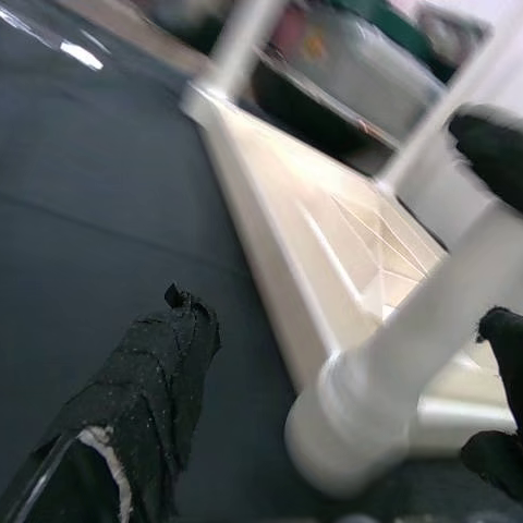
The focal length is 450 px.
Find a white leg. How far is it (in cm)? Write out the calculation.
Location: (349, 422)
Edge pixels: (310, 480), (511, 211)
Size in pixels = sqrt((511 - 310)**2 + (480 - 211)**2) = 336 px
True size ~ 14.8 cm
Distance = focal length * true size / size in pixels = 450 * 14.8 / 336 = 19.8 cm
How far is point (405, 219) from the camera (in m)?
0.607
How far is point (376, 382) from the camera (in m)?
0.206
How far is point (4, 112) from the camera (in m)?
0.303
